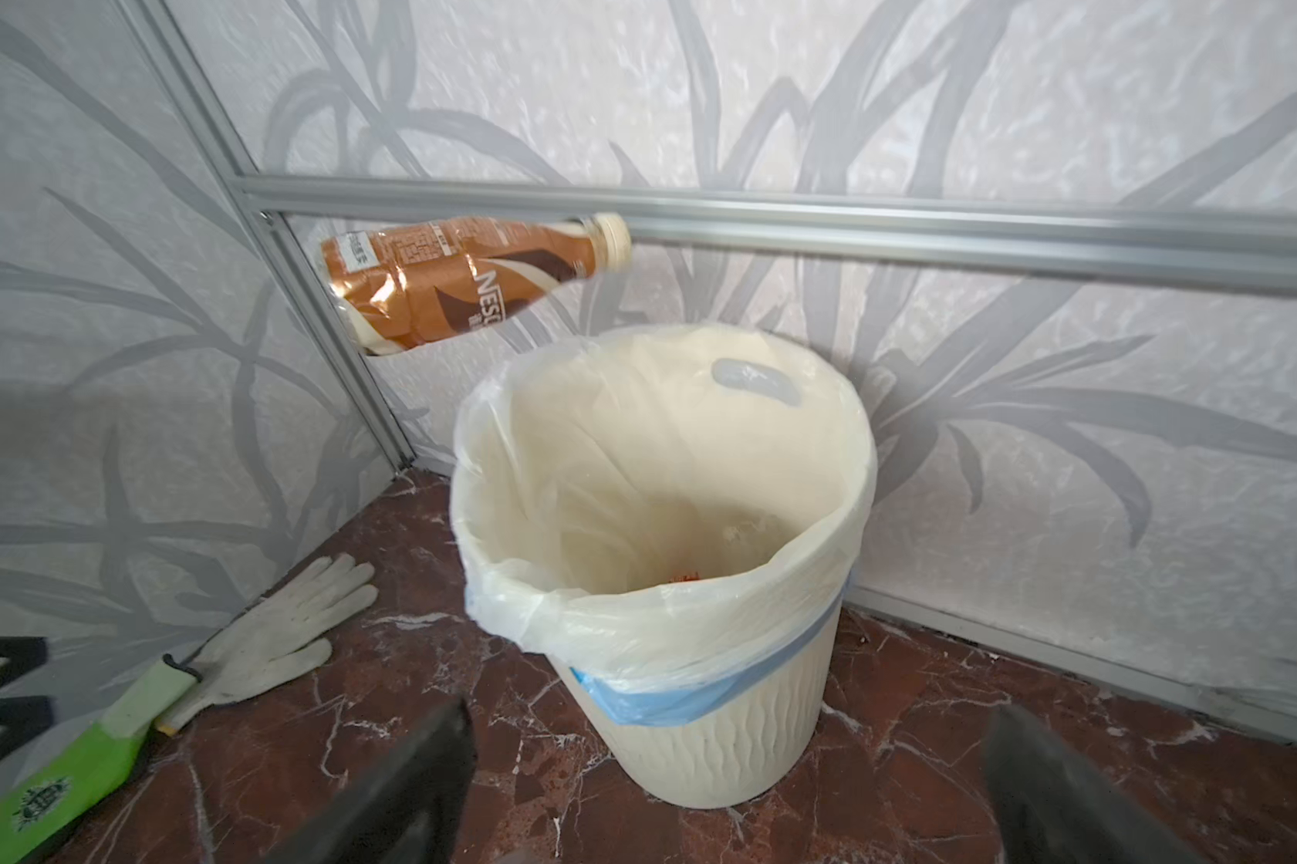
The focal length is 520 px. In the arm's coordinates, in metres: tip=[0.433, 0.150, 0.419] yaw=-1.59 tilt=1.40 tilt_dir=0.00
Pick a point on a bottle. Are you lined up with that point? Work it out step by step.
Bottle: pixel (429, 281)
Where the gripper would land if it went straight down: below the picture
Error right in the picture ~ -0.149 m
Error up in the picture ~ 0.218 m
Picture right, in the arm's axes = (cos(yaw), sin(yaw)) = (cos(-1.59), sin(-1.59)) = (-0.019, -1.000)
Picture up, in the arm's axes = (-sin(yaw), cos(yaw)) = (1.000, -0.019)
Move = error right * picture right + error up * picture up = -0.149 * (-0.019, -1.000) + 0.218 * (1.000, -0.019) = (0.221, 0.145) m
Target = tip + move = (0.433, 0.150) + (0.221, 0.145) = (0.654, 0.295) m
Length of the move = sqrt(0.221**2 + 0.145**2) = 0.264 m
Lined up (within 0.02 m)? 0.264 >= 0.02, so no
